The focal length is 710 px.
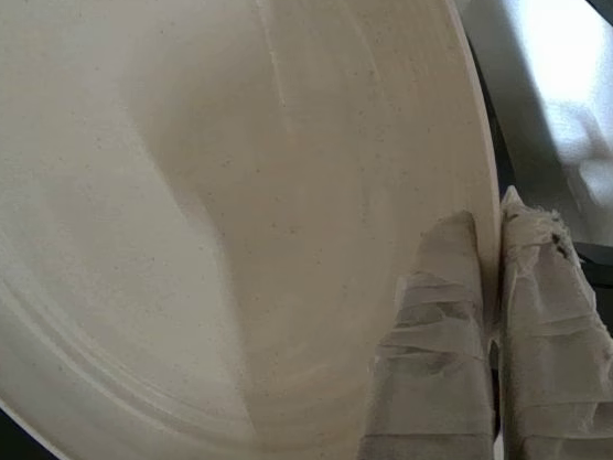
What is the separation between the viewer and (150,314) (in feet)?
0.747

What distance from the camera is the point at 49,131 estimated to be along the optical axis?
0.222 metres

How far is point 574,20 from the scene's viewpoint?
1.314 ft

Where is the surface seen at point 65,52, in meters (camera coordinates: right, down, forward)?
(-0.064, -0.048, 0.211)

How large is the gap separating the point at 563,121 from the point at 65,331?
1.017 feet

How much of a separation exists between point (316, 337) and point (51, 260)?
8.8cm

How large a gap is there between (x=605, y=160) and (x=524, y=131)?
5.4 centimetres

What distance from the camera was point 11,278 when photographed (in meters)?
0.234

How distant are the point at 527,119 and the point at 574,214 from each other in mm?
68

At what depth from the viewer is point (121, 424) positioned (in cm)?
22.6

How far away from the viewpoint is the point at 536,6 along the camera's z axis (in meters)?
0.403

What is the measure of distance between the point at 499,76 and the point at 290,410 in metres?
0.290

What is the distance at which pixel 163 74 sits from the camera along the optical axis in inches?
8.01

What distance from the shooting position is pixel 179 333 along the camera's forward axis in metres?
0.225

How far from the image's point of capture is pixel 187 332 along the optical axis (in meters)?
0.224

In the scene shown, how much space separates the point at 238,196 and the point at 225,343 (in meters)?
0.045

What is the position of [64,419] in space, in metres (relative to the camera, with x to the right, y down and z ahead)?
(-0.071, 0.057, 0.226)

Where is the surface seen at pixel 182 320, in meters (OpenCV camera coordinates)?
(-0.036, 0.028, 0.225)
